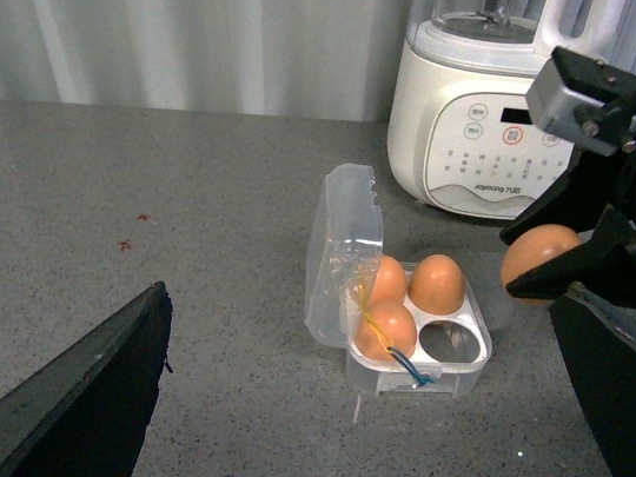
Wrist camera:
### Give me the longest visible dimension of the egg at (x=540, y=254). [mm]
44 mm.

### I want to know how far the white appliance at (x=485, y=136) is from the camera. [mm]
438 mm.

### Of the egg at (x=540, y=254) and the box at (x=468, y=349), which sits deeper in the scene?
The box.

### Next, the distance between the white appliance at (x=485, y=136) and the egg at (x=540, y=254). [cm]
20.5 cm.

